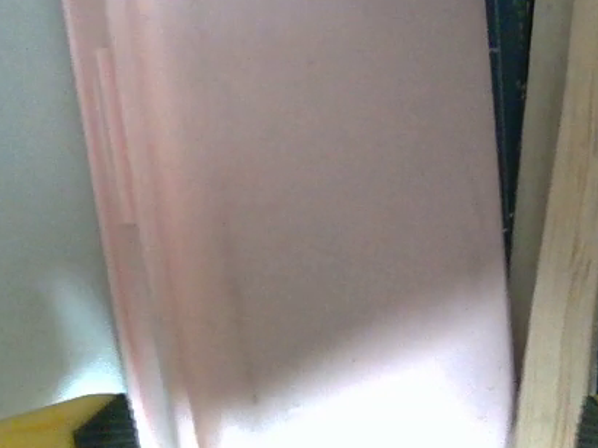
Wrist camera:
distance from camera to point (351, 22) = 0.124 m
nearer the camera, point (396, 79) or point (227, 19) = point (227, 19)
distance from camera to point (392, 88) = 0.132 m
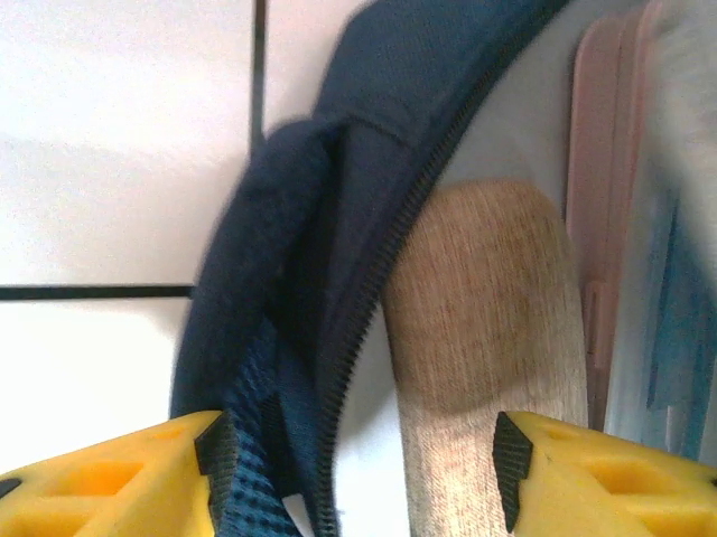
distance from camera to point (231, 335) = 0.100 m
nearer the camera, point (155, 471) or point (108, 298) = point (155, 471)
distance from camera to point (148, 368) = 0.125 m
